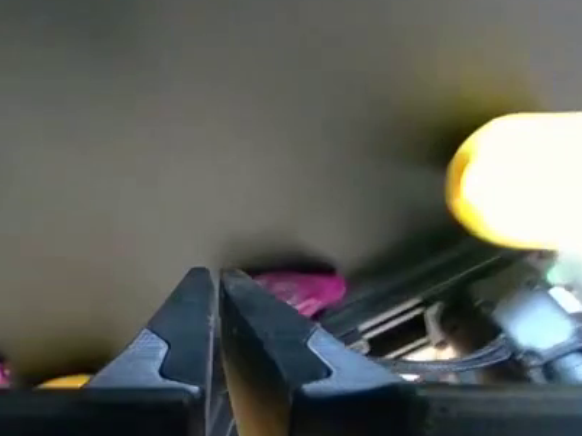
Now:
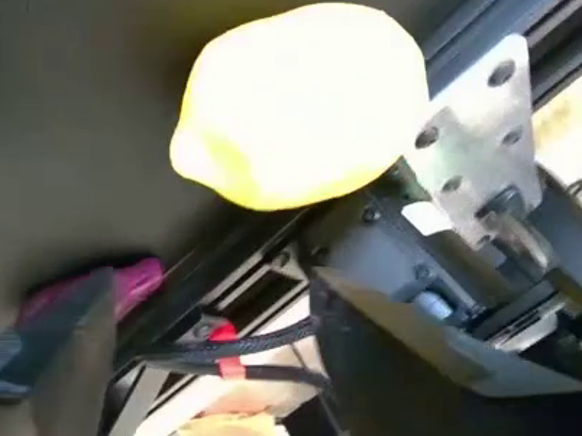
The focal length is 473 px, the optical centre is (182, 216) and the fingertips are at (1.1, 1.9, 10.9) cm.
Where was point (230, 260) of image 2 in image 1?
[396, 295]
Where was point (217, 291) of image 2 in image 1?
[375, 320]
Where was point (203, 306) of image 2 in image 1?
[359, 331]
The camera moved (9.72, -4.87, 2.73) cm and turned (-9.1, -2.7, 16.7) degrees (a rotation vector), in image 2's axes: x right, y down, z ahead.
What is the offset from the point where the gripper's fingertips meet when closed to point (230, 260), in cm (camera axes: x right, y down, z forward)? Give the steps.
Match in image 1: (396, 295)
Lens distortion: small
Without the rotation = (396, 295) rotated by (9.1, 2.7, -16.7) degrees = (426, 152)
Disparity in x = 426 - 230 = 196 px
Pixels from centre = 426 - 182 = 244 px
Depth = (focal length * move right - pixels from centre * move ahead) / disparity = (473 * 9.72 - 244 * 2.73) / 196 = (4597.56 - 666.12) / 196 = 3931.44 / 196 = 20.1 cm
Right of the camera = (x - centre x) * depth / focal length = (230 - 182) * 20.1 / 473 = 2.0 cm
Down from the camera = (y - centre y) * depth / focal length = (260 - 216) * 20.1 / 473 = 1.9 cm
Offset = (right, down, depth) - fingertips = (2.0, 1.9, 20.1) - (1.1, 1.9, 10.9) = (0.9, 0.0, 9.2) cm
Would the fingertips close on that exact spot? no
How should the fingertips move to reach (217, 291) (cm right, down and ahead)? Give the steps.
Match in image 1: (375, 320)
Lens distortion: small
Without the rotation = (375, 320) rotated by (9.1, 2.7, -16.7) degrees = (410, 183)
Disparity in x = 410 - 217 = 193 px
Pixels from centre = 410 - 182 = 228 px
Depth = (focal length * move right - pixels from centre * move ahead) / disparity = (473 * 9.72 - 228 * 2.73) / 193 = (4597.56 - 622.44) / 193 = 3975.12 / 193 = 20.6 cm
Right of the camera = (x - centre x) * depth / focal length = (217 - 182) * 20.6 / 473 = 1.5 cm
Down from the camera = (y - centre y) * depth / focal length = (291 - 216) * 20.6 / 473 = 3.3 cm
Offset = (right, down, depth) - fingertips = (1.5, 3.3, 20.6) - (1.1, 1.9, 10.9) = (0.4, 1.4, 9.7) cm
Would the fingertips close on that exact spot? no
